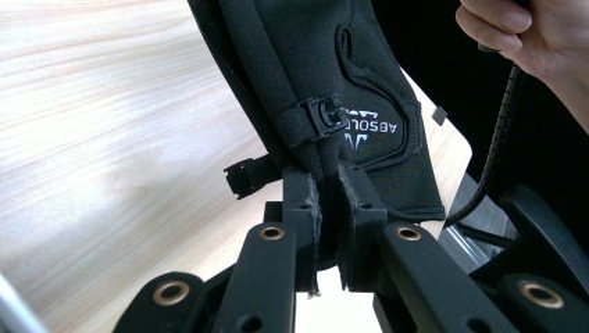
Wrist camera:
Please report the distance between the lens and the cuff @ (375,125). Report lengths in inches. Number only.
5
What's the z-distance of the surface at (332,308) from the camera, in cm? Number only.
25
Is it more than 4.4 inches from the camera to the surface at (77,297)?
yep
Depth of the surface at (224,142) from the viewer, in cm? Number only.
27
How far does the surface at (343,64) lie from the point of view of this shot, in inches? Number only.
4
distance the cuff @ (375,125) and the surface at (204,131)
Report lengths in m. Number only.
0.19
